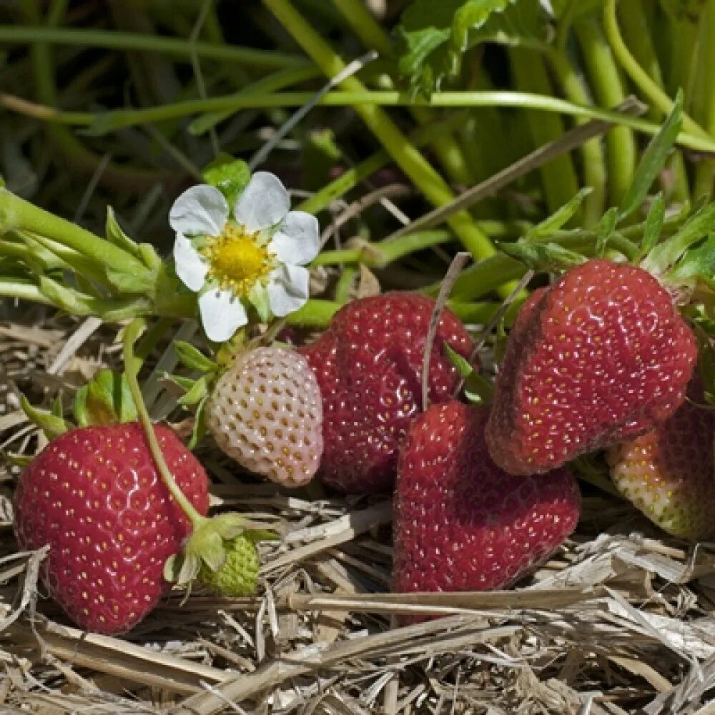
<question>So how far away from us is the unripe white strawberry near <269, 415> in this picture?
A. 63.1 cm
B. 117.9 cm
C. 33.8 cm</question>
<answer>C. 33.8 cm</answer>
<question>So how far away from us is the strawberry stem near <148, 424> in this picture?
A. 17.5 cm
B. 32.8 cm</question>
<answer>B. 32.8 cm</answer>
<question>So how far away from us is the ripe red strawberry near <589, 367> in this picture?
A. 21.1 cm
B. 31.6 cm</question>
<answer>B. 31.6 cm</answer>
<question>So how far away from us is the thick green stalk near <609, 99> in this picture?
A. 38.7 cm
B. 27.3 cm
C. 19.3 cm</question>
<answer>A. 38.7 cm</answer>
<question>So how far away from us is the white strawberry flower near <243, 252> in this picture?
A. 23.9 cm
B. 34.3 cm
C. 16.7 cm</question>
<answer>B. 34.3 cm</answer>
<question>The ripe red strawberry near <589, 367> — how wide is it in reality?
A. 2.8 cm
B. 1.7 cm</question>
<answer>A. 2.8 cm</answer>
